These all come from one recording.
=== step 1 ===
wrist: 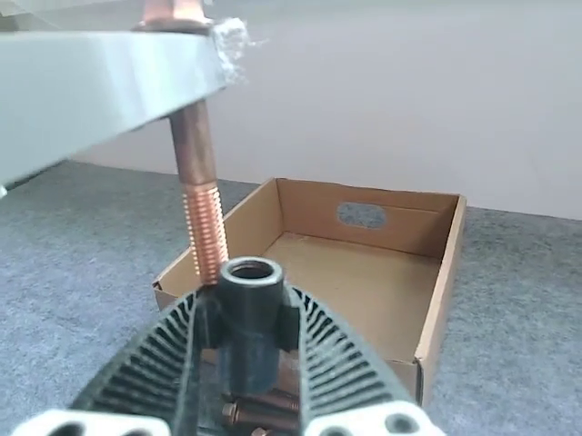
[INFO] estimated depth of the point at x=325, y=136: 19.1 inches
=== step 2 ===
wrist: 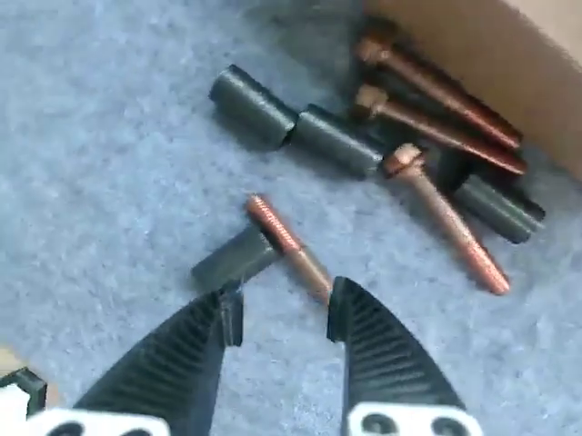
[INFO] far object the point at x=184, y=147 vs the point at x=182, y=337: the point at x=184, y=147
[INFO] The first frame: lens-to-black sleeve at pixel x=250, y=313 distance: 4.2 inches
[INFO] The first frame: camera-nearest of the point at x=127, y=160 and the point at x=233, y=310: the point at x=233, y=310
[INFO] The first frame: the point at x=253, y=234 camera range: 15.5 inches
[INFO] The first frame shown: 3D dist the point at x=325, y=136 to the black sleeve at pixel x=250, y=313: 15.8 inches
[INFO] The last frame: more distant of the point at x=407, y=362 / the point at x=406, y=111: the point at x=406, y=111
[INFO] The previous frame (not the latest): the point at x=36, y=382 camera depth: 12.6 inches
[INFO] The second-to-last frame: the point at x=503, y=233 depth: 16.0 inches
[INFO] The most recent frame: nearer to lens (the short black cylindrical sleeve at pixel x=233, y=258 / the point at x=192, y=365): the point at x=192, y=365
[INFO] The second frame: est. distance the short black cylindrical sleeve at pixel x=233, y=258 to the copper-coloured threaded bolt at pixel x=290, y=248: 1.0 inches
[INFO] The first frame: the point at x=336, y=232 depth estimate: 17.0 inches
